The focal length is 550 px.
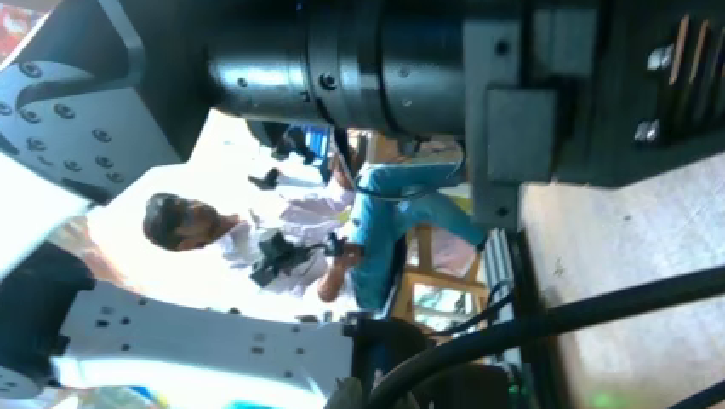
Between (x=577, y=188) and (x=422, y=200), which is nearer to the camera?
(x=577, y=188)

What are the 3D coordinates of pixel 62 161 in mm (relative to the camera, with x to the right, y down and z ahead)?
(-109, -16, 204)

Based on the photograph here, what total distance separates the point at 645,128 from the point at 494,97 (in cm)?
5.3

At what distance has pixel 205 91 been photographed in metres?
0.20

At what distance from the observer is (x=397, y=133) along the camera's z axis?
0.579ft

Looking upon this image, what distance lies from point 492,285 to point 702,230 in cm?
24.7

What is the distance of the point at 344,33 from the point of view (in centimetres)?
16.4

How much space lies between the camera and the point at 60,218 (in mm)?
239

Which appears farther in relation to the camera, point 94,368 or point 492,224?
point 94,368

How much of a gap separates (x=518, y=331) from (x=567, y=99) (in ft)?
0.22

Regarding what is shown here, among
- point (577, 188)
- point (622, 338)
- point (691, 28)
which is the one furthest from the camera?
point (577, 188)

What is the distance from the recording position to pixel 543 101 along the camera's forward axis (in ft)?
0.41

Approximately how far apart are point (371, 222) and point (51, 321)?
141.9 cm

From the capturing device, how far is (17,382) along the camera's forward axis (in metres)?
0.35

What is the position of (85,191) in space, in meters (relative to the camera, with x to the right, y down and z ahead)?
(-0.107, -0.005, 0.218)

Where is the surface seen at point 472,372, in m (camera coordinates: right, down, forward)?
(0.086, 0.131, 0.428)

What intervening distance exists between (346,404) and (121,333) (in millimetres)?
344

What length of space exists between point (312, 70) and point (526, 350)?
1.172 ft

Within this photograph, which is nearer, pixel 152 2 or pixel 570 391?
pixel 152 2

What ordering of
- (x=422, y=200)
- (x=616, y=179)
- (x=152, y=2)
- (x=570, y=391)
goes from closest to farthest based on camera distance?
(x=616, y=179), (x=152, y=2), (x=570, y=391), (x=422, y=200)

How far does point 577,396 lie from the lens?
1.304 feet

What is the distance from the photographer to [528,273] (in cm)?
52.0

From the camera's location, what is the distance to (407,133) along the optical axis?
176mm
